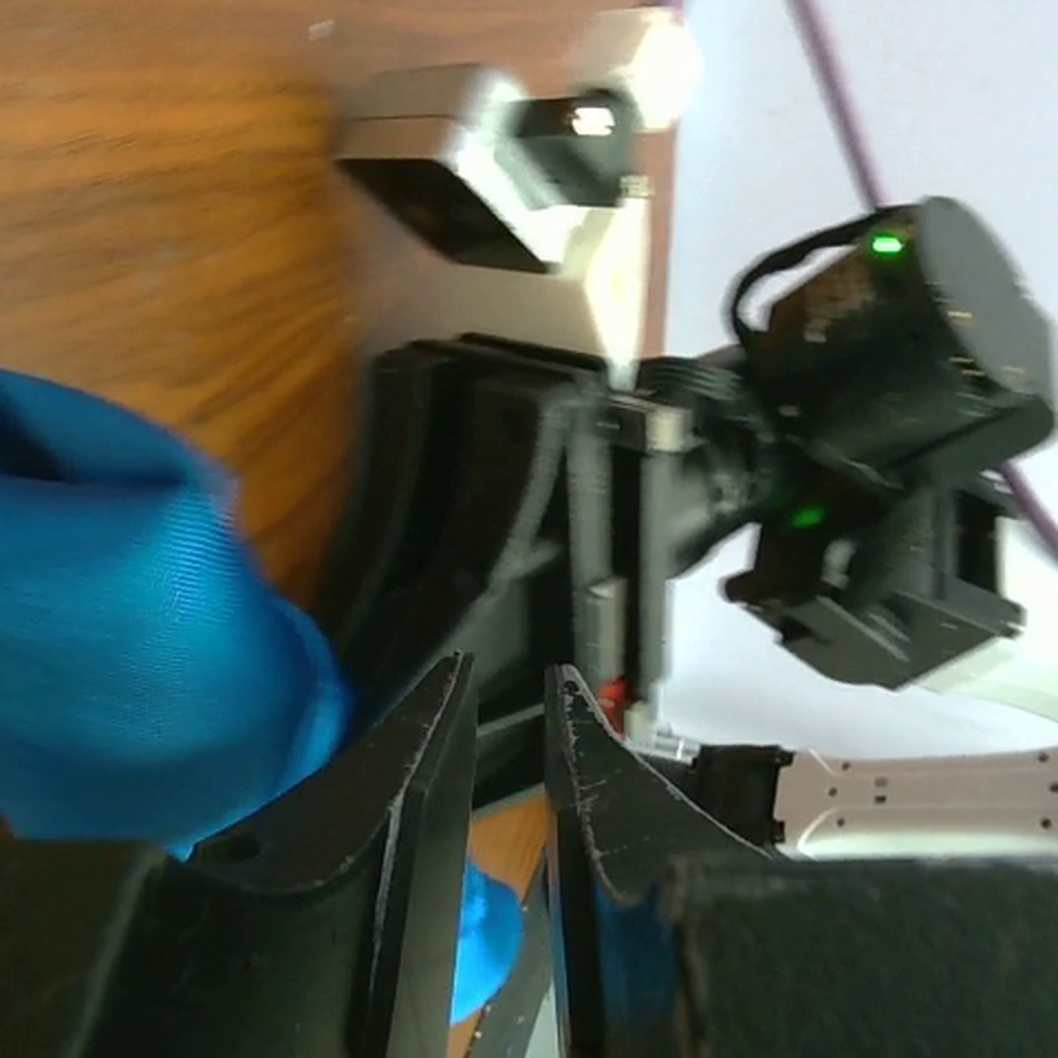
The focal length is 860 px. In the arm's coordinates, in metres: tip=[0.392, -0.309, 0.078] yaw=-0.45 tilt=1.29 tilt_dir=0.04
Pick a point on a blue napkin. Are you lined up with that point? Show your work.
Blue napkin: pixel (60, 607)
Spot straight below the gripper: (190, 623)
Offset right in the image ≈ -0.057 m
Offset up in the image ≈ 0.035 m
Image right, in the arm's axes = (cos(yaw), sin(yaw)) = (cos(-0.45), sin(-0.45)) = (0.900, -0.435)
Image up, in the arm's axes = (-sin(yaw), cos(yaw)) = (0.435, 0.900)
Move = offset right · image right + offset up · image up = -0.057 · (0.900, -0.435) + 0.035 · (0.435, 0.900) = (-0.036, 0.056) m
Target = tip + move = (0.392, -0.309) + (-0.036, 0.056) = (0.356, -0.253) m
Distance to move = √((-0.036)² + 0.056²) = 0.067 m
Lined up (within 0.02 m)? 0.067 ≥ 0.02, so no
